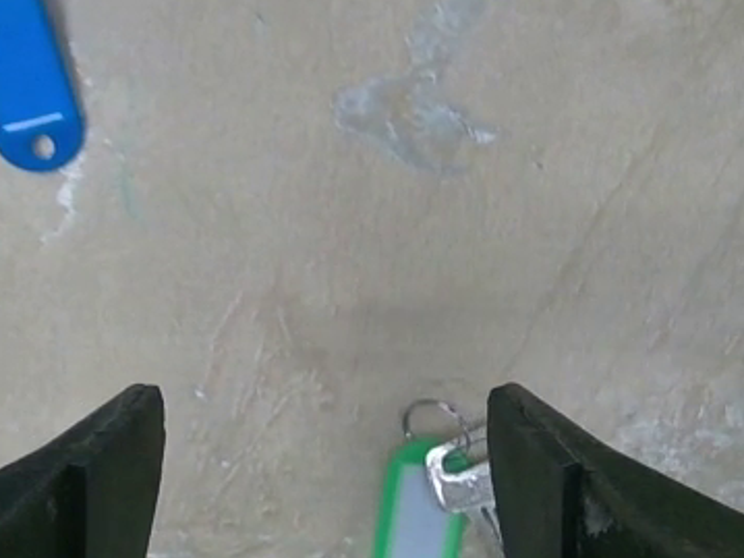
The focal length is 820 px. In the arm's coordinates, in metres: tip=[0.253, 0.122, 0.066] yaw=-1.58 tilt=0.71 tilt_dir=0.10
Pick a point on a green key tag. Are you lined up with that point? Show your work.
Green key tag: at (415, 552)
Where the gripper would land if lowered straight down: (347, 337)
Error right in the picture ≈ 0.019 m
Error up in the picture ≈ -0.057 m
Picture right, in the arm's axes = (cos(yaw), sin(yaw)) = (cos(-1.58), sin(-1.58)) = (-0.009, -1.000)
Picture up, in the arm's axes = (-sin(yaw), cos(yaw)) = (1.000, -0.009)
Move = error right * picture right + error up * picture up = 0.019 * (-0.009, -1.000) + (-0.057) * (1.000, -0.009) = (-0.057, -0.018) m
Goal = tip + move = (0.253, 0.122) + (-0.057, -0.018) = (0.196, 0.104) m
Distance to move = sqrt((-0.057)^2 + (-0.018)^2) = 0.060 m
Lined up (within 0.02 m)? 0.060 >= 0.02, so no
